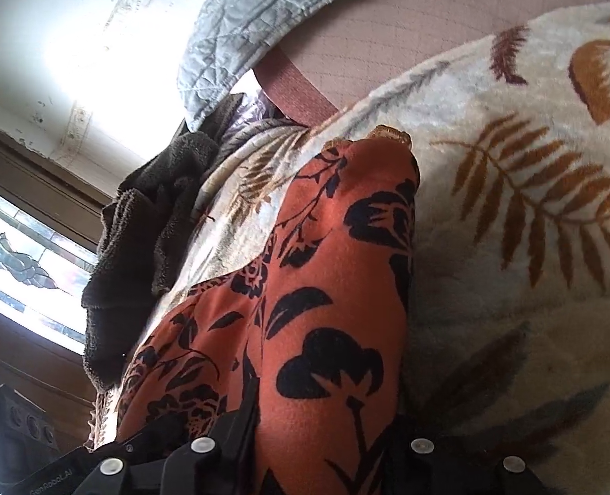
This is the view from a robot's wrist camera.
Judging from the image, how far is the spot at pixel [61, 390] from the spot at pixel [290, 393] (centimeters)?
110 cm.

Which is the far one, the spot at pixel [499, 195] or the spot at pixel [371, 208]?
The spot at pixel [499, 195].

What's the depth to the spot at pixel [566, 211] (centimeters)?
13 cm.

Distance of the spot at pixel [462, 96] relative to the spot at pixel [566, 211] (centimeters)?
17 cm.

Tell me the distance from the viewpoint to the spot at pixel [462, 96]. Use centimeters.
25 cm.

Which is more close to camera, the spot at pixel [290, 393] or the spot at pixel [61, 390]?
The spot at pixel [290, 393].

